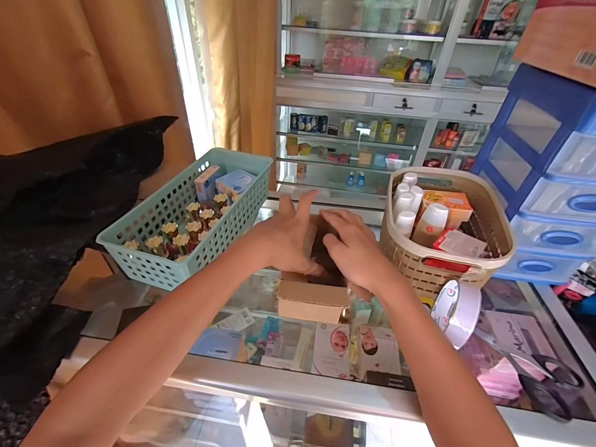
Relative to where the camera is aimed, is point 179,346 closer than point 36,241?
Yes

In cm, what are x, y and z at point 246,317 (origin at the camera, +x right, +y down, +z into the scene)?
(-15.6, 28.5, 83.4)

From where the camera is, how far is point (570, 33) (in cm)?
30.0

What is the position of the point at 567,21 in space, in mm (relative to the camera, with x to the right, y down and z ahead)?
(299, -223, 303)

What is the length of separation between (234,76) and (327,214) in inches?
34.72

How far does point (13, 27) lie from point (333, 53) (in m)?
1.653

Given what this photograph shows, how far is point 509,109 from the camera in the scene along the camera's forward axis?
0.416m

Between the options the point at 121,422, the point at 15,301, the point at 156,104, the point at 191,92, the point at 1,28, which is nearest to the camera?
the point at 121,422

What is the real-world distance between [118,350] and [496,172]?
555 mm

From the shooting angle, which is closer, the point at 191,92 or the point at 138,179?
the point at 138,179

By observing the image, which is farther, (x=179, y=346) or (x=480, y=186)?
(x=480, y=186)

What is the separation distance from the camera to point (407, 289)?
0.300 m

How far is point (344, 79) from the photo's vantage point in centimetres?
160.0

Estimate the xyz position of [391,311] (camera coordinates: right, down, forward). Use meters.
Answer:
(0.102, 0.097, 0.300)

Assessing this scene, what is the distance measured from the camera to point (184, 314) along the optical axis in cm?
25.2

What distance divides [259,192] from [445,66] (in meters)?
1.491

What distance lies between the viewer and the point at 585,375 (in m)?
0.332

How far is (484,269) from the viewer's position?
328 millimetres

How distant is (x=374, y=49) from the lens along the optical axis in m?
2.345

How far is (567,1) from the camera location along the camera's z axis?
30.4 centimetres

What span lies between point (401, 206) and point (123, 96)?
62.4 cm

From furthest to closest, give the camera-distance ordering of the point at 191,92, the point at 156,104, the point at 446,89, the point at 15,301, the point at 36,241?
the point at 446,89
the point at 191,92
the point at 156,104
the point at 36,241
the point at 15,301

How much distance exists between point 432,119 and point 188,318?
165.9 cm
